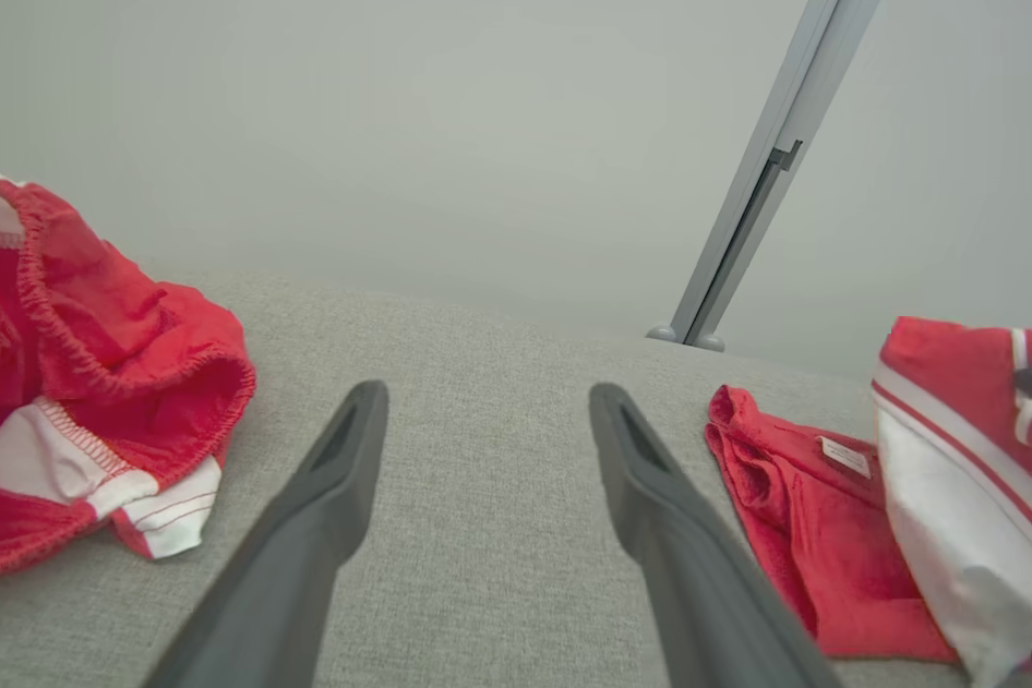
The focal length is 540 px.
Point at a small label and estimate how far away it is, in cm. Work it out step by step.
Location: (835, 449)
Endpoints: (821, 442), (869, 469)
Size in pixels = sqrt((869 - 821)**2 + (469 - 442)**2) = 55 px
Actual size ~ 3.0 cm
Depth = focal length * actual size / size in pixels = 540 * 3.0 / 55 = 29.5 cm
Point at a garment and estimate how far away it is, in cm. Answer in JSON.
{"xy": [30, 424], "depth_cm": 19.8}
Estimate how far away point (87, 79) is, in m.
0.60
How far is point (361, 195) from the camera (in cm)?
65.9
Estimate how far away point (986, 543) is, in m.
0.20
